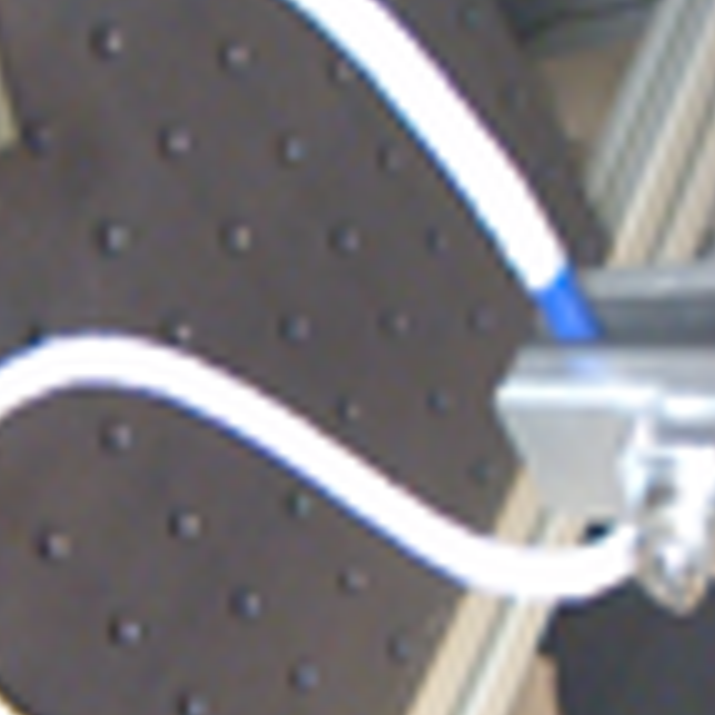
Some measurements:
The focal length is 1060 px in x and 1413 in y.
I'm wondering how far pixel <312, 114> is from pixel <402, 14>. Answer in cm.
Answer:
Around 3.7 centimetres
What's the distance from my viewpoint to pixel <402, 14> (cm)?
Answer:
Around 31.4 centimetres
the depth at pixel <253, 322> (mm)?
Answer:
Around 290 millimetres
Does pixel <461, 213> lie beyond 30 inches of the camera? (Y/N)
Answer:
N
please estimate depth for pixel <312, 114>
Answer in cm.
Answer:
Around 30.4 centimetres
